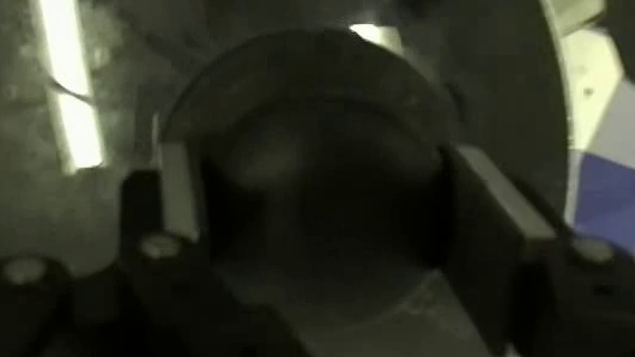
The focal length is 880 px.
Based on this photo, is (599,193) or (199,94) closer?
(199,94)

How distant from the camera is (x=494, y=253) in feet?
0.49

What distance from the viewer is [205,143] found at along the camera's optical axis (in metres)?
0.16

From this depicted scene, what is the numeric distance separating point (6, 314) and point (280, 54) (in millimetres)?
84

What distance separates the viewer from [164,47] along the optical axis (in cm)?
21.5

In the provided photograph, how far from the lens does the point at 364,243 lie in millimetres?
162

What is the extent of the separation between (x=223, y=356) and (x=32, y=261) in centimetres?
3.3

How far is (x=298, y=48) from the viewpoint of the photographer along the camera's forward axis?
0.569 ft

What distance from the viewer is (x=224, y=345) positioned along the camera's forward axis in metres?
0.10

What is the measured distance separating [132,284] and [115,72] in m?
0.11

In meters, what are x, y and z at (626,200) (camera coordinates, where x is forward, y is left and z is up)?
(0.387, -0.121, -0.008)

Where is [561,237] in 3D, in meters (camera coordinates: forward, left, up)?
(0.141, -0.035, -0.008)

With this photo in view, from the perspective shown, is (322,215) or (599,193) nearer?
(322,215)

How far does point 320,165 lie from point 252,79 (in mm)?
24

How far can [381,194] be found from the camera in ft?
0.53

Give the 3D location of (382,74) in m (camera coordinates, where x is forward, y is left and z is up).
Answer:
(0.172, -0.012, 0.020)

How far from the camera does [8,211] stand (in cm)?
21.8

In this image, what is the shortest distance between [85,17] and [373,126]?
8.8 centimetres

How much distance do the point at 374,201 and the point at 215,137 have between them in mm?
31

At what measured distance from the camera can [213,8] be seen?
215 mm
